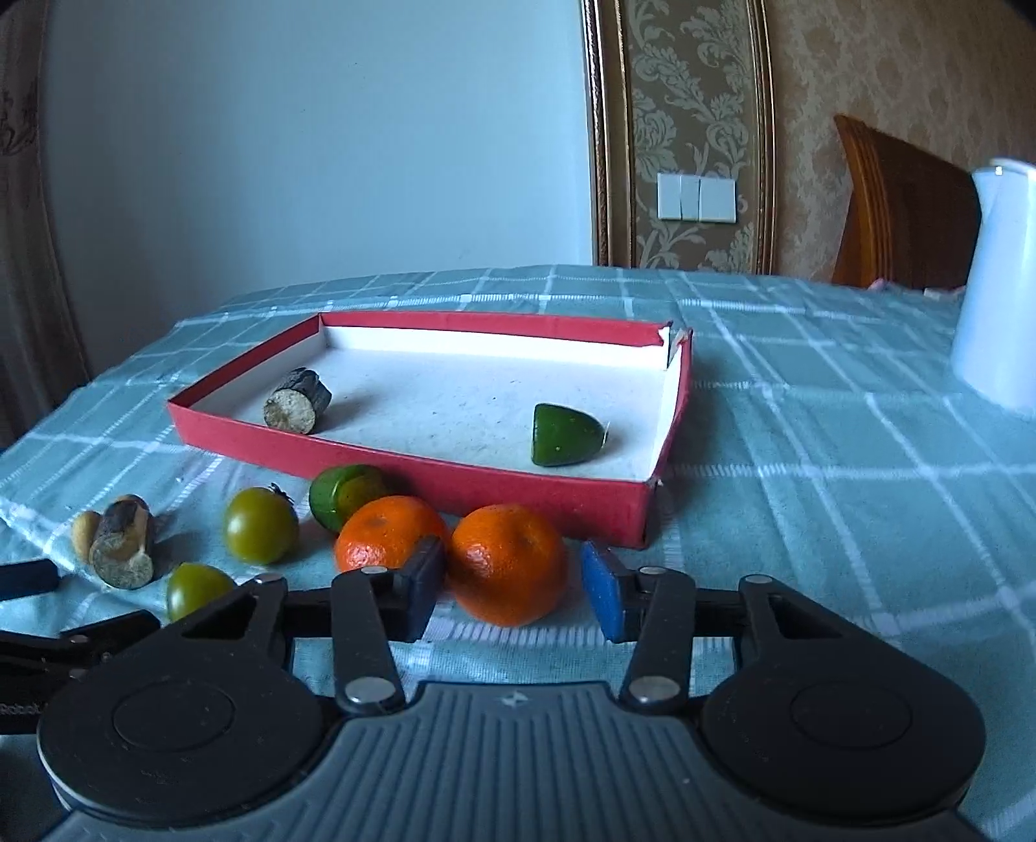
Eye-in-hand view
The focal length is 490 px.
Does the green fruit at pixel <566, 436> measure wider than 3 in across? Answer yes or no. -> no
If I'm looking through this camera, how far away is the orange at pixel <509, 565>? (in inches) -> Approximately 6.0 in.
